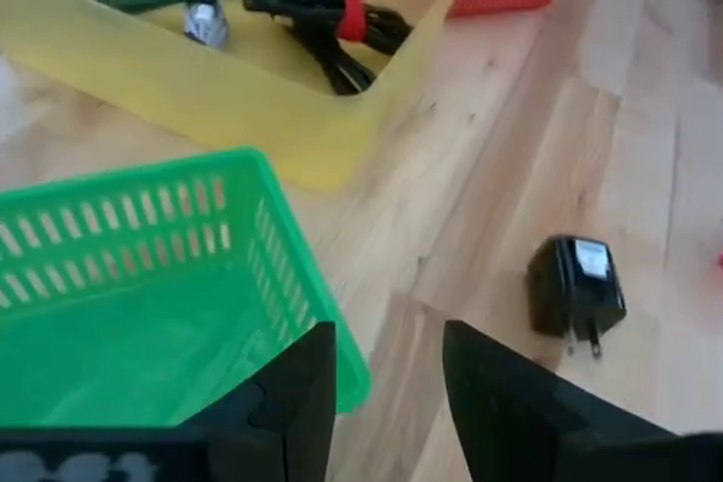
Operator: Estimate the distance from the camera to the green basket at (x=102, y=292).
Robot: 199mm
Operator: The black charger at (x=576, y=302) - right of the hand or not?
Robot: yes
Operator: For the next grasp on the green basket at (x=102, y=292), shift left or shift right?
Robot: left
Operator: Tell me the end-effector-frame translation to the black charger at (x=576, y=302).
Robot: right by 86mm / down by 29mm / forward by 85mm
